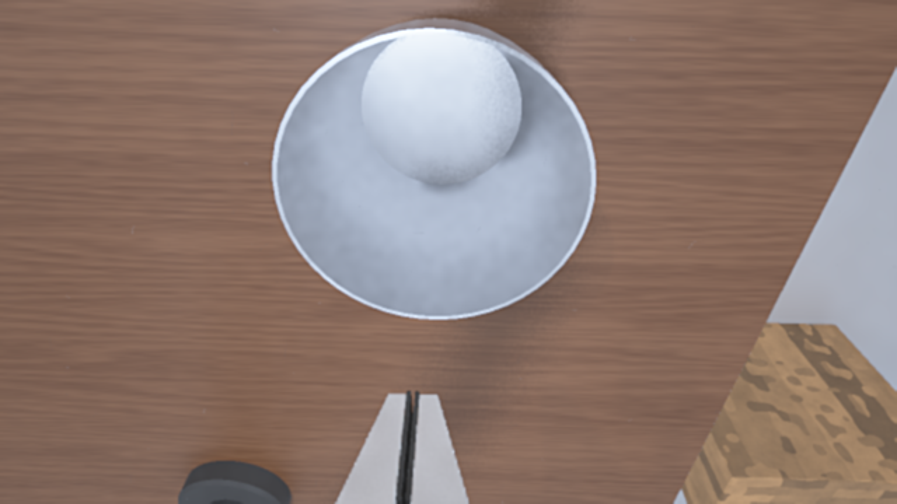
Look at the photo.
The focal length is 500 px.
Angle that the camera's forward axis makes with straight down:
34 degrees
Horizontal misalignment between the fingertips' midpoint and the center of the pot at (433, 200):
2 centimetres
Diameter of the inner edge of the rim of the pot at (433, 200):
10 centimetres
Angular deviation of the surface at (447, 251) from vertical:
9 degrees
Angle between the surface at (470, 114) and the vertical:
90 degrees
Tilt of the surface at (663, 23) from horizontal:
0 degrees
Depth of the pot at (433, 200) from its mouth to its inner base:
9 centimetres
